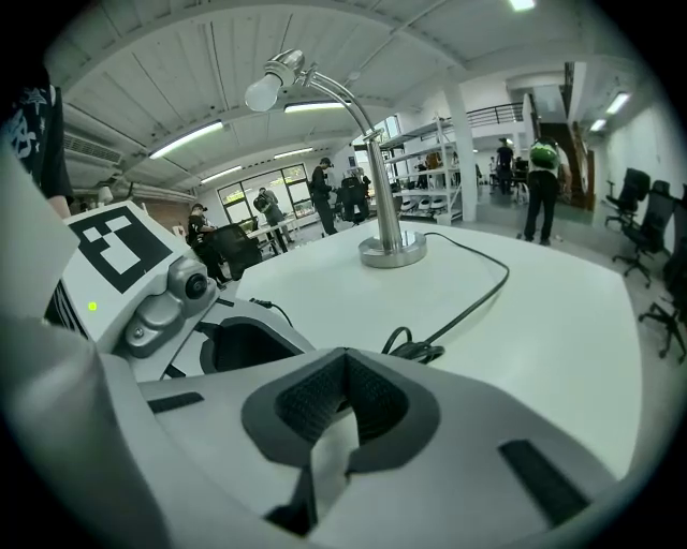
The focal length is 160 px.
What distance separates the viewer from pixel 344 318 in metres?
0.217

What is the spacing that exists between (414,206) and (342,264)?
12.038 feet

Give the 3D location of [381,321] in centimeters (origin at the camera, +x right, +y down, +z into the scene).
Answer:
(4.6, 6.3, 19.6)

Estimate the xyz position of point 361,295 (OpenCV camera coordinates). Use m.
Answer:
(0.026, 0.039, 0.253)

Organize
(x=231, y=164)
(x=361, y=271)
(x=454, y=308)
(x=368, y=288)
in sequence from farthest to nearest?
(x=231, y=164), (x=361, y=271), (x=368, y=288), (x=454, y=308)

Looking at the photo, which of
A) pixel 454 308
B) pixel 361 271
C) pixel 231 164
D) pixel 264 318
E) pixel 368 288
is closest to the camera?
pixel 264 318

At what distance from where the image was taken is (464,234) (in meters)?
0.351

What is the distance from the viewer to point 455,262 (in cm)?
25.9

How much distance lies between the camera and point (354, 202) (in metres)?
2.892

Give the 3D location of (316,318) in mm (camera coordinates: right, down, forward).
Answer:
(-42, 71, 231)

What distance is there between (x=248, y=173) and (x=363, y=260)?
6219 mm

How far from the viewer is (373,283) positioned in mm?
274

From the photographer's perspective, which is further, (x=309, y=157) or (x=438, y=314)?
(x=309, y=157)

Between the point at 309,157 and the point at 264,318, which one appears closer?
the point at 264,318

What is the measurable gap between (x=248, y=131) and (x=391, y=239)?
4.381m

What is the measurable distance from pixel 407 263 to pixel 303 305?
0.666ft

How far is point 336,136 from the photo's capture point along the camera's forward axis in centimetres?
404.8

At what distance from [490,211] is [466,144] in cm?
131.0

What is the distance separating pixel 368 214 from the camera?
10.061ft

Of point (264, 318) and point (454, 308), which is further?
point (454, 308)

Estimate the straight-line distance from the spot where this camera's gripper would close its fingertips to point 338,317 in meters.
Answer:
0.117

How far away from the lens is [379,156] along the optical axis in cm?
26.3

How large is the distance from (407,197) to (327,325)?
4.183 m

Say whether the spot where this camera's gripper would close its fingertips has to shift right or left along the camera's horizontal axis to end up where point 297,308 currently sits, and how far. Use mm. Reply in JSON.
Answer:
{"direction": "left", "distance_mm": 73}

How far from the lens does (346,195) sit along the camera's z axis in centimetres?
284.7

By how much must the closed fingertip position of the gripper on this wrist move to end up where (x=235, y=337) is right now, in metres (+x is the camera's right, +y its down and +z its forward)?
(-0.082, 0.001, 0.005)

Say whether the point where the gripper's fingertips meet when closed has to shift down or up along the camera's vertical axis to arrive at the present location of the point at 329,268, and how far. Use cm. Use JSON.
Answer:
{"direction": "up", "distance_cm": 5.8}
